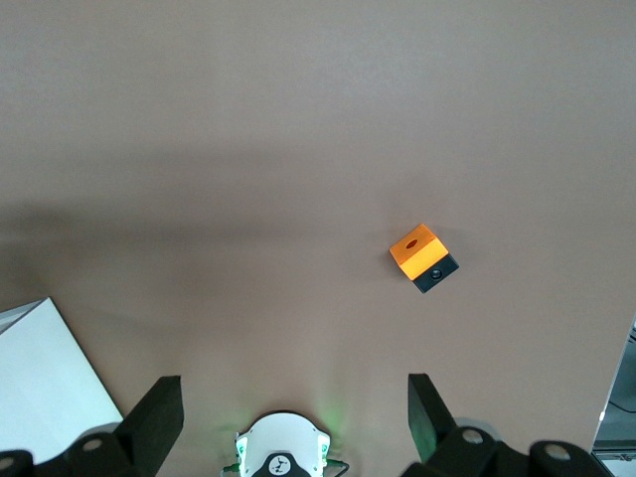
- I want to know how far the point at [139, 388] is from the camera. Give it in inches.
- I'd estimate 28.7 in.
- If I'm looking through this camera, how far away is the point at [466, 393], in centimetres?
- The camera is 76.9 cm from the point at [466, 393].
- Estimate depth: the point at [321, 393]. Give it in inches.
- It's about 29.6 in away.
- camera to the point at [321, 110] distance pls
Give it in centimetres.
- Roughly 57.4 cm from the viewpoint.
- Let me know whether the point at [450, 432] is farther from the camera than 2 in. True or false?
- true
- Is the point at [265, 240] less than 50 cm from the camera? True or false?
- false
